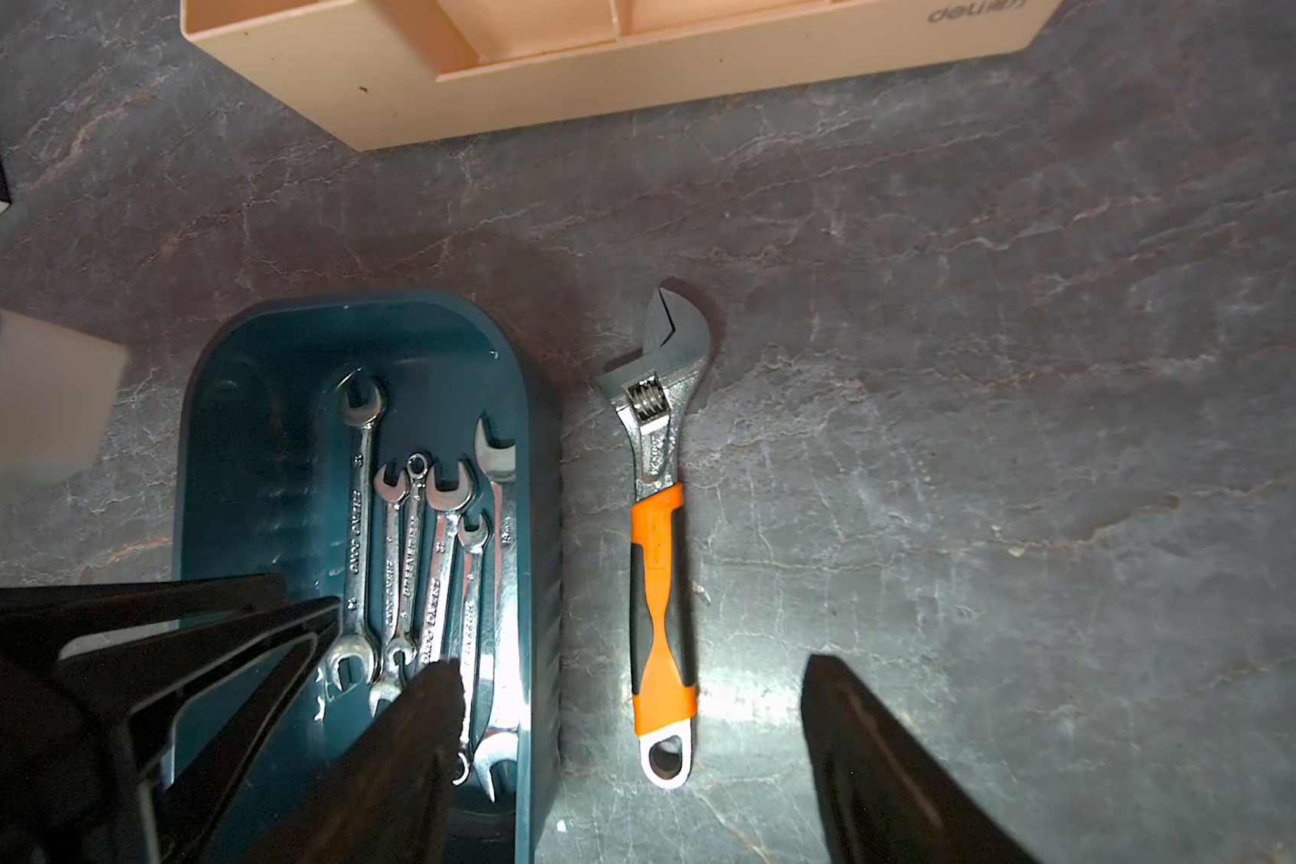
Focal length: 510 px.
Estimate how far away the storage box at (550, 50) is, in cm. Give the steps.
Physical size ≈ 33.1 cm
Edges: (207, 50), (1011, 50)
Size in pixels = 1011 - 207 = 804 px
Distance = focal length · physical size / size in pixels = 510 · 33.1 / 804 = 21.0 cm
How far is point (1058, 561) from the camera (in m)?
0.202
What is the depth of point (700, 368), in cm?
22.7
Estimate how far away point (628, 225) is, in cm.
25.3
